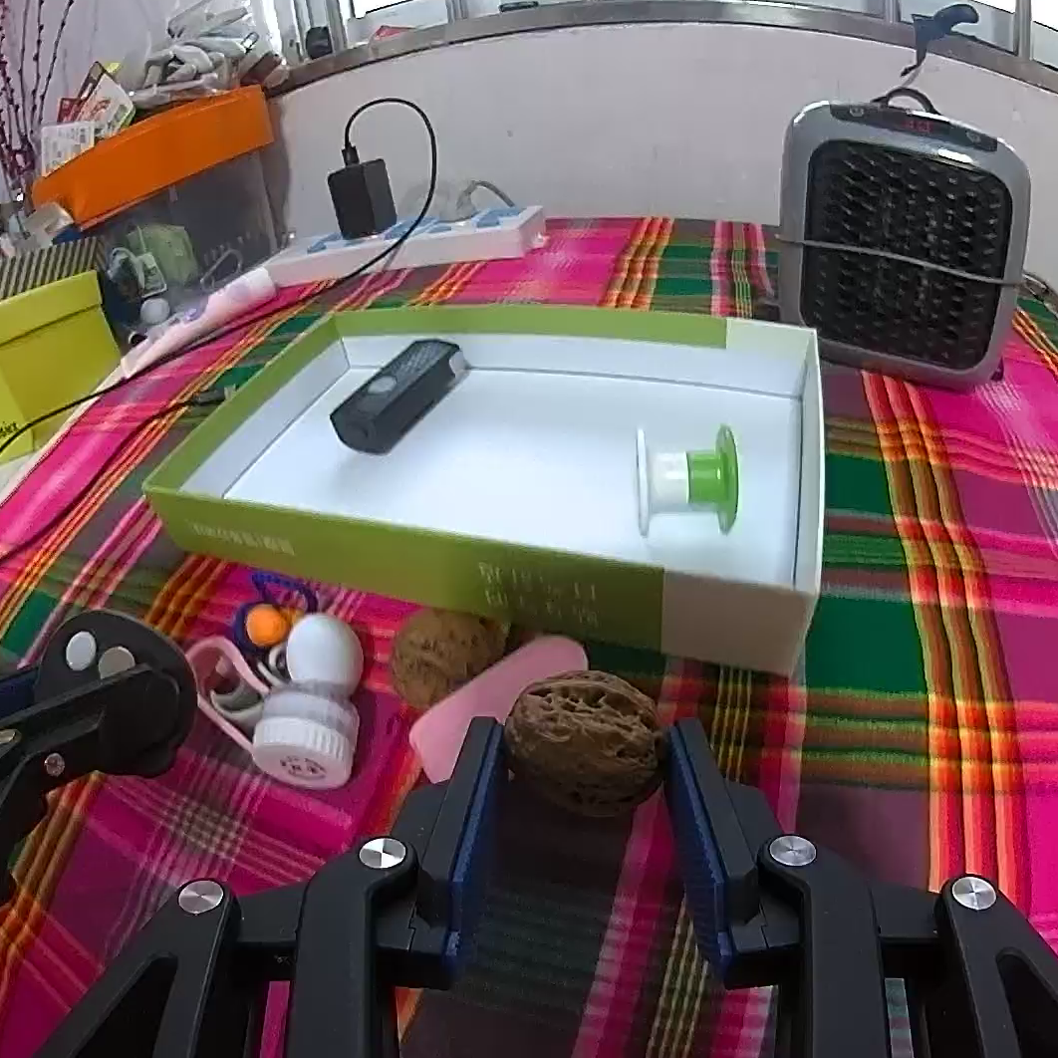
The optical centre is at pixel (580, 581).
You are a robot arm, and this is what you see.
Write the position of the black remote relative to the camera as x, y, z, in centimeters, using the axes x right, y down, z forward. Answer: [-8.3, -6.2, 22.8]
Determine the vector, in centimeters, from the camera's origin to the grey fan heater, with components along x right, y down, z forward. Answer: [13.8, -15.4, 19.6]
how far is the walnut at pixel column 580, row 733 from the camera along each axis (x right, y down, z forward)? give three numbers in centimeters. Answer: [0.0, 2.7, 10.5]
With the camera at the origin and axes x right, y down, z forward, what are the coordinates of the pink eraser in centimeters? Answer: [-2.0, 2.6, 13.9]
